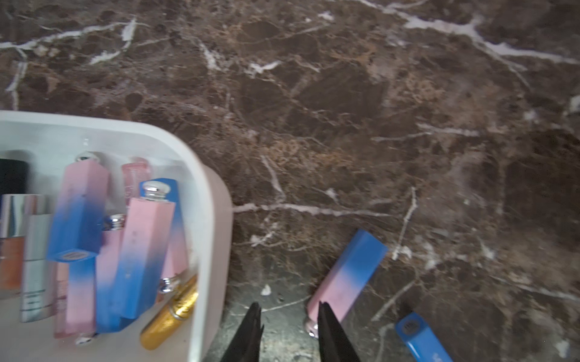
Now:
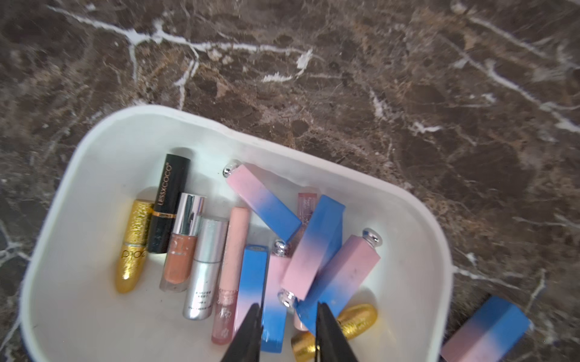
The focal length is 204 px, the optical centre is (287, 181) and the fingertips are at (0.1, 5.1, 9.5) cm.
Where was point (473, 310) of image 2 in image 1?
[341, 249]
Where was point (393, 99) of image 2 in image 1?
[224, 45]
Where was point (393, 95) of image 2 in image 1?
[224, 41]
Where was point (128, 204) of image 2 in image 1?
out of view
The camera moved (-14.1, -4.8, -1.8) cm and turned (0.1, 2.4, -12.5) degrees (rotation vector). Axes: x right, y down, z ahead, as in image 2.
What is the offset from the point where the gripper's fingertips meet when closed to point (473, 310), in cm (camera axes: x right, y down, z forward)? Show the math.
In image 1: (341, 249)
Lens distortion: small
With the camera's turn undone = (341, 249) rotated by (-0.1, -2.4, 12.5) degrees = (316, 258)
Parallax in x = 316 - 473 = -157 px
Pixels from centre = 316 - 287 = 29 px
Depth = (focal length * move right - pixels from centre * move ahead) / parallax = (204 * (-14.1) - 29 * (-1.8)) / (-157) = (-2876.4 - (-52.2)) / (-157) = -2824.2 / (-157) = 18.0 cm
Right of the camera ~ 16.5 cm
Down from the camera ~ 10.6 cm
Offset = (right, down, depth) - fingertips = (16.5, 10.6, 18.0) - (0.1, 5.1, 9.5) = (16.4, 5.5, 8.5) cm
Would closing now pinch that exact spot? no
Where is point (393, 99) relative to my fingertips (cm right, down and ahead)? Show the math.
In image 1: (224, 45)
Lens distortion: small
With the camera's turn undone = (224, 45) rotated by (-0.1, -2.4, 12.5) degrees = (246, 33)
Parallax in x = 246 - 393 = -147 px
Pixels from centre = 246 - 287 = -41 px
Depth = (focal length * move right - pixels from centre * move ahead) / parallax = (204 * (-14.1) - (-41) * (-1.8)) / (-147) = (-2876.4 - 73.8) / (-147) = -2950.2 / (-147) = 20.1 cm
Right of the camera ~ 10.4 cm
Down from the camera ~ -7.6 cm
Offset = (right, down, depth) - fingertips = (10.4, -7.6, 20.1) - (0.1, 5.1, 9.5) = (10.3, -12.7, 10.6) cm
Would closing now pinch that exact spot? no
